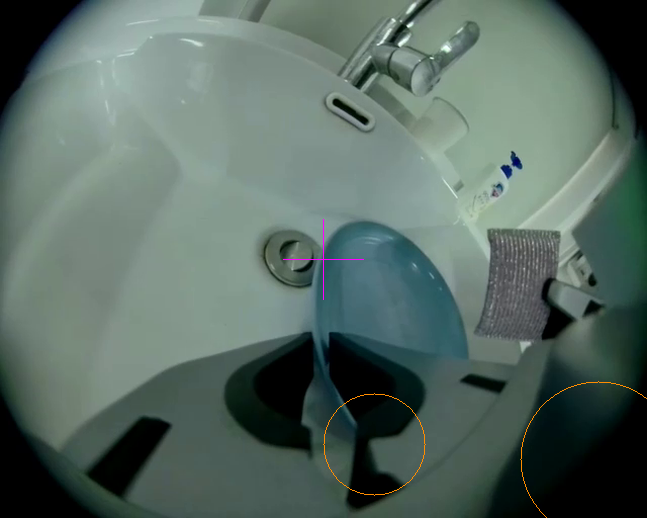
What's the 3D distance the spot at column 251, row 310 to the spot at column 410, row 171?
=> 23.0 cm
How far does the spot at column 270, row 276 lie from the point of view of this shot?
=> 12.8 cm
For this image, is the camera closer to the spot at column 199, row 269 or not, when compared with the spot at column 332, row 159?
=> yes
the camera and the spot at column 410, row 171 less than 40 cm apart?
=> yes
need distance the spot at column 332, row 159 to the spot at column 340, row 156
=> 0.9 cm
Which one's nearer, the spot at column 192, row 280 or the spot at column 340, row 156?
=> the spot at column 192, row 280
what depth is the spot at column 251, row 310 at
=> 11.0 cm
